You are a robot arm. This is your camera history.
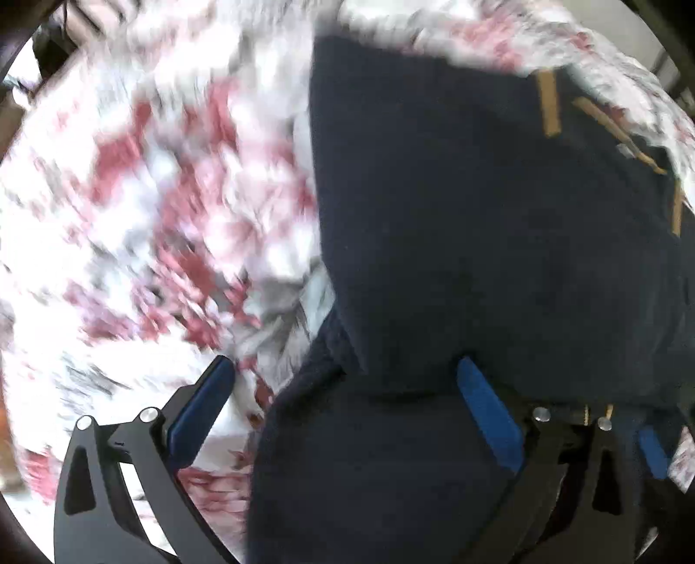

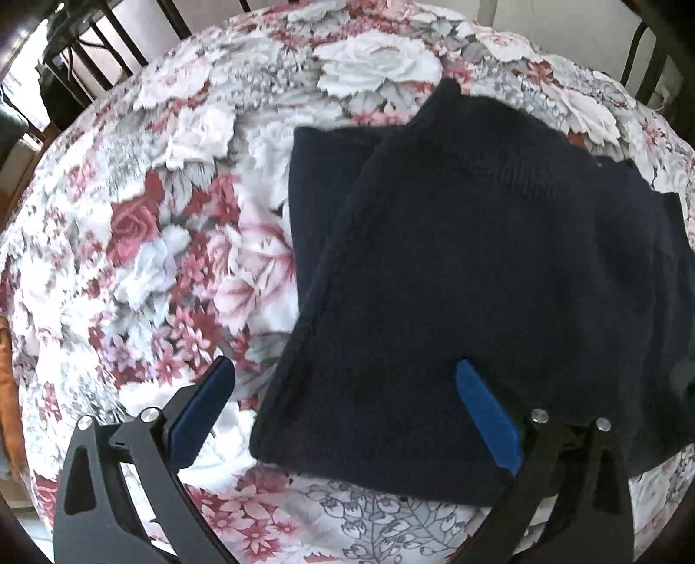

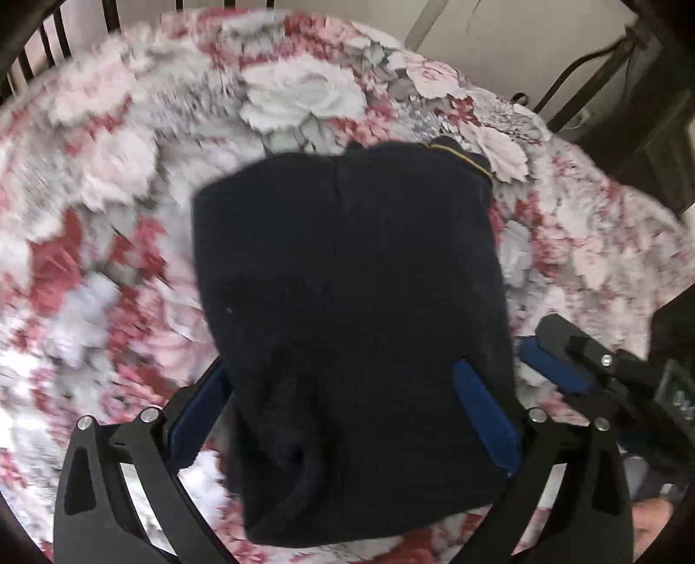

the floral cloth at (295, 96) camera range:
18.4 centimeters
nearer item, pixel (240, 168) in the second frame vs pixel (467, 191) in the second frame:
pixel (467, 191) in the second frame
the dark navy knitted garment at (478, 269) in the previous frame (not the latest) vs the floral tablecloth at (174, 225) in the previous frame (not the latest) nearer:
the dark navy knitted garment
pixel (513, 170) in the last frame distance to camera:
22.6 centimeters
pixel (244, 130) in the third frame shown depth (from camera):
17.4 centimeters
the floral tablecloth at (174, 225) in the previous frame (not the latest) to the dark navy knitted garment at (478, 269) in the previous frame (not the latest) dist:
17.8 centimeters
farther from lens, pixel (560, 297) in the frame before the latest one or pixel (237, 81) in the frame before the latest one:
pixel (237, 81) in the frame before the latest one
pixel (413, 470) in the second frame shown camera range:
9.6 centimeters
